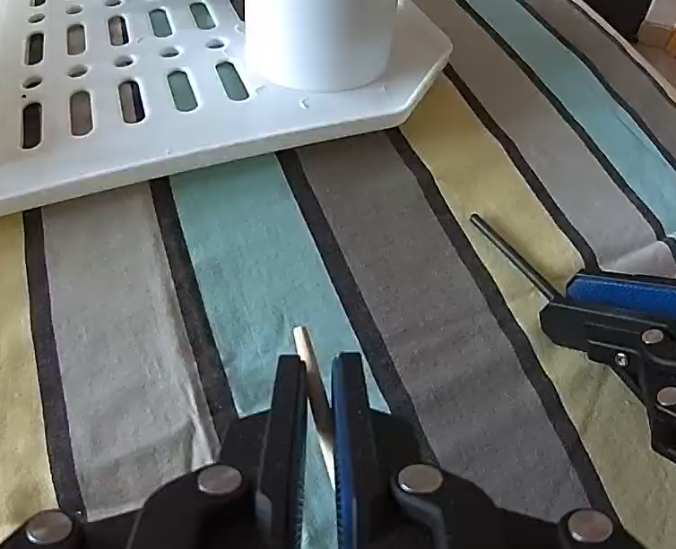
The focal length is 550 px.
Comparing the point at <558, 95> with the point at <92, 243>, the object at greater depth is the point at <558, 95>.
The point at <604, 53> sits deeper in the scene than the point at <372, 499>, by 9.1 inches.
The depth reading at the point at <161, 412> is 6.1 inches.
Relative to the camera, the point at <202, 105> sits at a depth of 8.5 inches.
